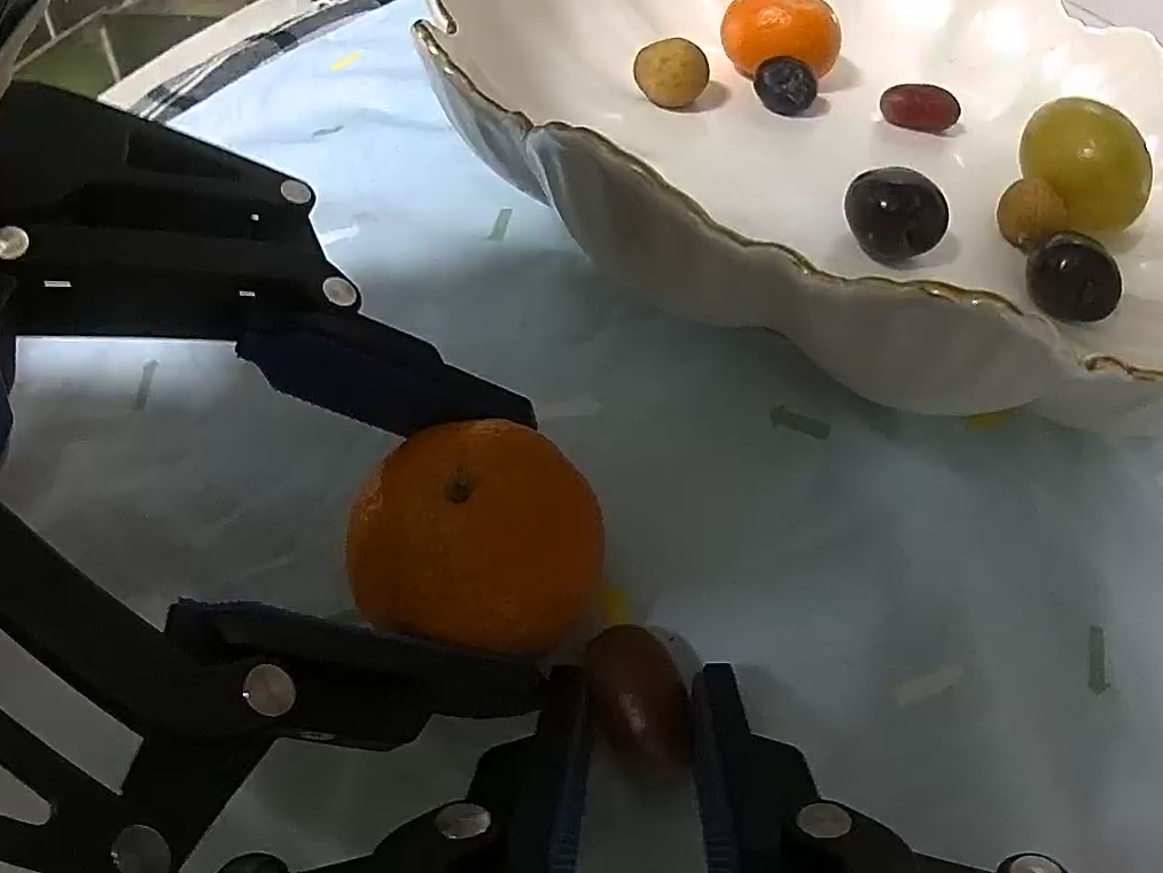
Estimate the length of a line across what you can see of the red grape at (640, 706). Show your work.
True size ≈ 2.8 cm
Opposite edges: (617, 625), (662, 779)
Size in the image = √((662 - 617)² + (779 - 625)²) = 160 px
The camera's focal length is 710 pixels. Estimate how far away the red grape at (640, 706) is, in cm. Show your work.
Depth = focal length × true size / size in the image = 710 × 2.8 / 160 = 12.4 cm
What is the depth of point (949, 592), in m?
0.139
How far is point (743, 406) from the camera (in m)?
0.160
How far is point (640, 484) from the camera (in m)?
0.149
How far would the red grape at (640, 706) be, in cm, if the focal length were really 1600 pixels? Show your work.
Depth = focal length × true size / size in the image = 1600 × 2.8 / 160 = 28.0 cm
